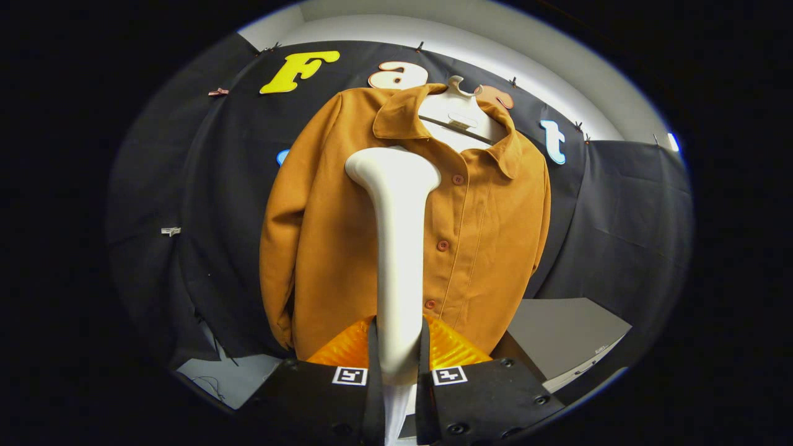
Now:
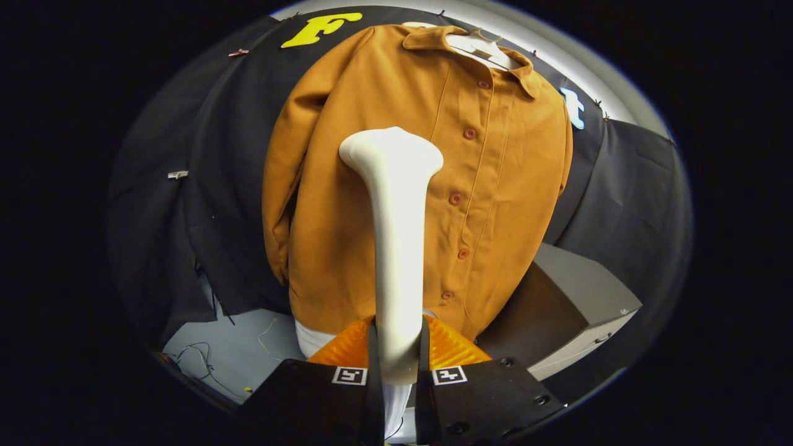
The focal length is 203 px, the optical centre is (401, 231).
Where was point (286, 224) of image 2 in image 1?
[286, 316]
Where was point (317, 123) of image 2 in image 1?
[297, 239]
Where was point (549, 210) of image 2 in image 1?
[521, 289]
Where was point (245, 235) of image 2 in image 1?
[241, 292]
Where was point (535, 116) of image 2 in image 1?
[512, 200]
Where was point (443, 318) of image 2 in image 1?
hidden
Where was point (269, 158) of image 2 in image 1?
[260, 266]
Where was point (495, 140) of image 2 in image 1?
[467, 241]
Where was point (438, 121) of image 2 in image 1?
hidden
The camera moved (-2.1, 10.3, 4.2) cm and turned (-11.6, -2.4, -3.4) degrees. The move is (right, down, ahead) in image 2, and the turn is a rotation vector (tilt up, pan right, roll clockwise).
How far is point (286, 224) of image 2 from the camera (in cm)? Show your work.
Same point in image 1: (286, 316)
Lens distortion: too large to triangulate
Depth by eye ≈ 25.6 cm
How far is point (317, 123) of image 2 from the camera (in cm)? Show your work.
Same point in image 1: (297, 239)
Lens distortion: too large to triangulate
Depth by eye ≈ 19.1 cm
